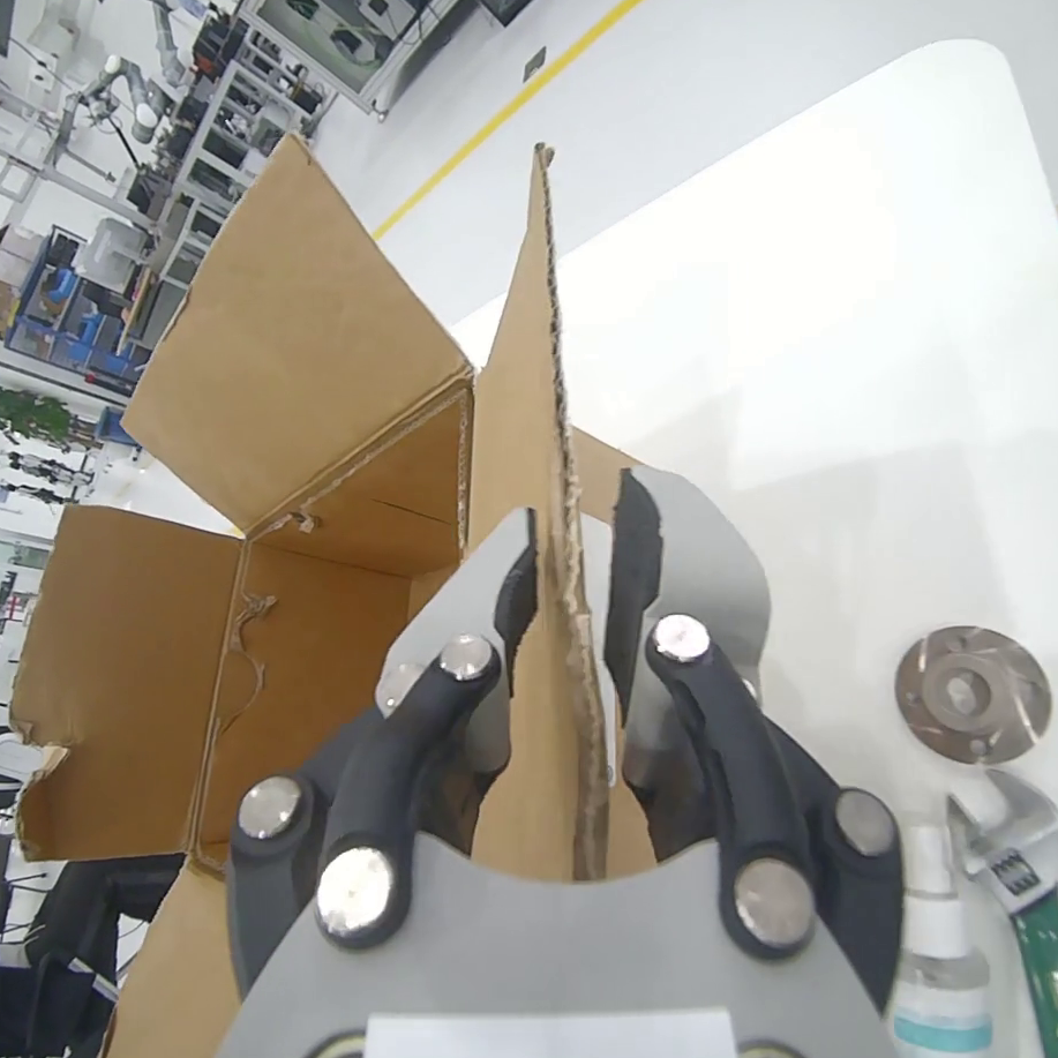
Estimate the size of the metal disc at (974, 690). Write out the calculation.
Physical size ~ 5.6 cm
Opposite edges: (951, 760), (994, 631)
Size in pixels = sqrt((994 - 951)**2 + (760 - 631)**2) = 136 px
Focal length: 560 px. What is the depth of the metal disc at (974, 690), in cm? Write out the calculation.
Distance = focal length * physical size / size in pixels = 560 * 5.6 / 136 = 23.1 cm
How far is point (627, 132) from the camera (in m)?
1.502
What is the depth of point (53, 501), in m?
5.221
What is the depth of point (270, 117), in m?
4.131
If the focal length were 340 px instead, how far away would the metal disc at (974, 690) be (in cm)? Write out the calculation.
Distance = focal length * physical size / size in pixels = 340 * 5.6 / 136 = 14.0 cm
